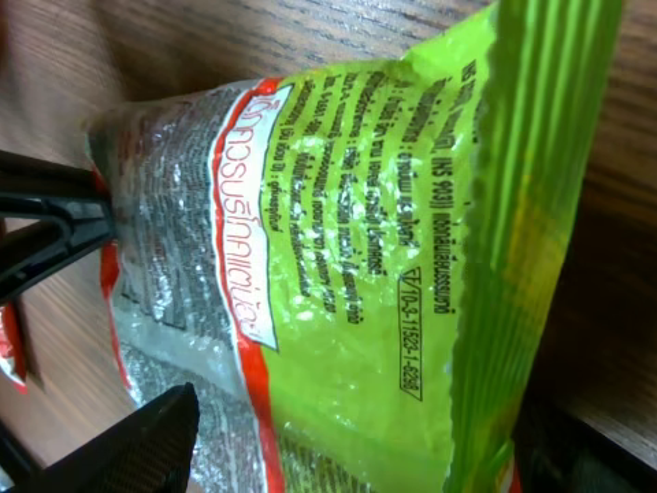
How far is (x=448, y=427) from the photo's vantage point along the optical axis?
0.066m

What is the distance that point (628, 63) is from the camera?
68 millimetres

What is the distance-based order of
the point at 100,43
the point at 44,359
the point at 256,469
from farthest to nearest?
the point at 44,359, the point at 100,43, the point at 256,469

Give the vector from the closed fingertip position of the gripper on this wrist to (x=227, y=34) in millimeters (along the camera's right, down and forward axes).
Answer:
(-31, -89, 20)

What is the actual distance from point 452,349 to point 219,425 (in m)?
0.069

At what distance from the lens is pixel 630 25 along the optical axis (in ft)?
0.218

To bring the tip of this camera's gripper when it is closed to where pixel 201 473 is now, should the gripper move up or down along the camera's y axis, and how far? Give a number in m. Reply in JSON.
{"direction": "down", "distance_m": 0.028}

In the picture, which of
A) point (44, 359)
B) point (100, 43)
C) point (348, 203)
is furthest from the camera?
point (44, 359)

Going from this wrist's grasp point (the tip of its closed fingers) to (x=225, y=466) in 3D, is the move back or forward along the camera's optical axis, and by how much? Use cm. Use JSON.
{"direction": "forward", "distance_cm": 1.9}

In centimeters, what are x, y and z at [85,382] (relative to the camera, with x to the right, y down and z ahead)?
(-13.2, 7.4, 24.8)

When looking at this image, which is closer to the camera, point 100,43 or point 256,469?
point 256,469

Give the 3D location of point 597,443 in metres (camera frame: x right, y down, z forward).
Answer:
(0.041, 0.030, 0.066)

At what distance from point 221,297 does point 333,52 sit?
2.30 inches

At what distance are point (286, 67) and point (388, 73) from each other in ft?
0.160

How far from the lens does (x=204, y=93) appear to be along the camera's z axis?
0.099m

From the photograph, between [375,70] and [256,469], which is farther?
[256,469]

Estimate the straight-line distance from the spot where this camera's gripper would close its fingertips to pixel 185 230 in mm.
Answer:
52

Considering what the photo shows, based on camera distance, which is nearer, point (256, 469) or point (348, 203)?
point (348, 203)

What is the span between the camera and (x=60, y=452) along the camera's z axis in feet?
1.046

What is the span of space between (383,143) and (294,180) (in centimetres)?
1.6

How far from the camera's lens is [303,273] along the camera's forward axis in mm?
72

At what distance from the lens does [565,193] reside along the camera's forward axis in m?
0.059

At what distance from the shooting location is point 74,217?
0.431ft

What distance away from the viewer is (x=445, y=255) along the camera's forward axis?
0.188ft

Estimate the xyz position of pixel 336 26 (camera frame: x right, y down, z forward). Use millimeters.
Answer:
(2, -48, 96)

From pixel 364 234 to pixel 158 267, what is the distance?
0.214ft
